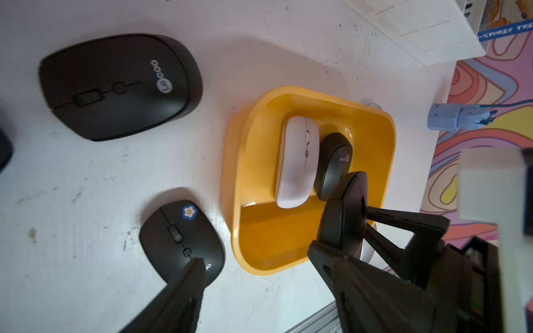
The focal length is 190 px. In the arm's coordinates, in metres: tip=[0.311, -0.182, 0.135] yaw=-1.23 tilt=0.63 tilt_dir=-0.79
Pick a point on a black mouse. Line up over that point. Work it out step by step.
Black mouse: at (178, 236)
Where the gripper would land: (203, 193)
Gap right in the picture ≈ -0.029 m
Gap up in the picture ≈ -0.024 m
Picture right, in the arm's axes = (cos(yaw), sin(yaw)) = (cos(-1.23), sin(-1.23)) = (0.334, -0.942)
Picture up, in the arm's axes = (-sin(yaw), cos(yaw)) = (0.942, 0.334)
Move = gap right × picture right + gap up × picture up = -0.029 × (0.334, -0.942) + (-0.024) × (0.942, 0.334) = (-0.032, 0.019) m
Target = tip + move = (0.311, -0.182) + (-0.032, 0.019) = (0.279, -0.163) m
Length of the move = √((-0.032)² + 0.019²) = 0.037 m
Lined up to begin with (within 0.02 m)? 0.037 ≥ 0.02, so no
